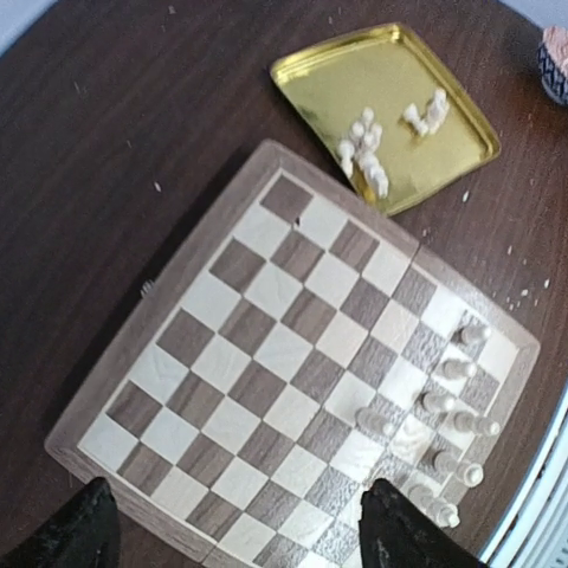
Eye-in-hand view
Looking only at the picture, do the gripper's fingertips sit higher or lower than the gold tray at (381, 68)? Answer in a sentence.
The gripper's fingertips are lower in the picture.
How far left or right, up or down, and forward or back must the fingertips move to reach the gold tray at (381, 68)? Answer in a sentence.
I can touch the gold tray at (381, 68) with my fingertips by moving 141 millimetres to the right, 156 millimetres up and 339 millimetres forward.
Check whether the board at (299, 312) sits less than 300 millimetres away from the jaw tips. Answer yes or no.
yes
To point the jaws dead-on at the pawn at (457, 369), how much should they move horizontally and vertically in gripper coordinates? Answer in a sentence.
The sideways and vertical offset from the gripper's axis to the pawn at (457, 369) is 159 millimetres to the right and 68 millimetres down.
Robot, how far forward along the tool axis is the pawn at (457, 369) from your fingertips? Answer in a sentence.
Ignoring sideways offset, the pawn at (457, 369) is ahead of the fingertips along the gripper's pointing direction by 151 millimetres.
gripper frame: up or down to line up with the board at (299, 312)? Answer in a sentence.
In the gripper frame, pointing straight at the board at (299, 312) requires the gripper to move down.
